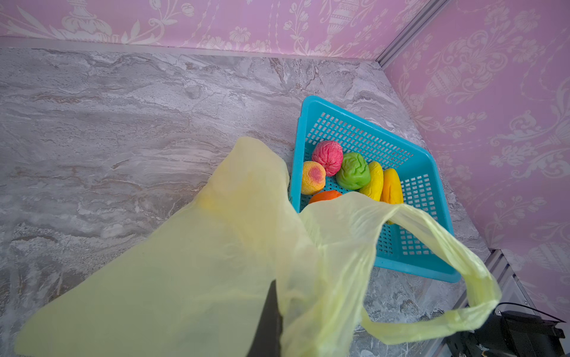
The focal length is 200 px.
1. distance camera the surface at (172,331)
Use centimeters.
25.9
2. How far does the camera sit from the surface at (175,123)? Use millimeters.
361
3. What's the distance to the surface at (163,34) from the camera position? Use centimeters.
40.9
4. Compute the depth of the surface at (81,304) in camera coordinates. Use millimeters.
234
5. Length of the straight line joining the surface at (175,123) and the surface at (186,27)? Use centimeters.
20.4
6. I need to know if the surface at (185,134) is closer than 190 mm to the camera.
Nope.
